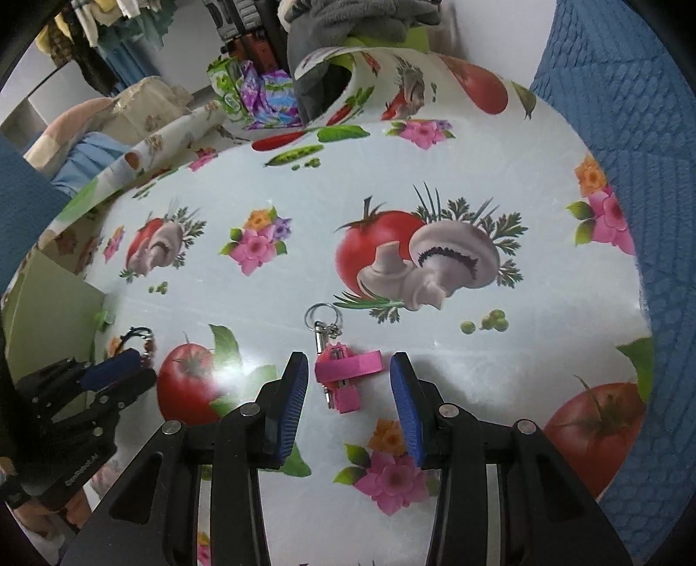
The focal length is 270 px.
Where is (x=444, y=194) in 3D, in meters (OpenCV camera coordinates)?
(0.067, -0.065, 0.164)

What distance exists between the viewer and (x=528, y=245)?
118 mm

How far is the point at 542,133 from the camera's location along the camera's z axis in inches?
4.13

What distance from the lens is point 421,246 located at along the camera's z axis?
15.6 cm

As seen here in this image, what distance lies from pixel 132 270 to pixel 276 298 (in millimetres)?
176

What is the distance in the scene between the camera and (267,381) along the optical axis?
14.5 cm

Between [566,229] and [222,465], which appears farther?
[566,229]

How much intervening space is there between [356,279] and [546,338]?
0.11 m

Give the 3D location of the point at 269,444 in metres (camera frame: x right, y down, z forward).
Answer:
(-0.020, 0.041, 0.061)

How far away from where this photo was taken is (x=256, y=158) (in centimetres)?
22.3

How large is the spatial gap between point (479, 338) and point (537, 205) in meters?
0.08

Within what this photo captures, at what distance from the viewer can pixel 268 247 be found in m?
0.18

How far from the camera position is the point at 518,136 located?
126 millimetres

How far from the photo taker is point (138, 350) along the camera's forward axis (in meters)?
0.17

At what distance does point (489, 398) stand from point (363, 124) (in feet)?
0.76

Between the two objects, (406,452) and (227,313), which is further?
(227,313)

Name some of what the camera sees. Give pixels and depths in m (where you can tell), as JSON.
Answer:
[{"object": "bracelet", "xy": [148, 342]}, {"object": "pink keychain", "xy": [342, 374], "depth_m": 0.129}]

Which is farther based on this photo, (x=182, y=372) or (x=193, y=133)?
(x=193, y=133)
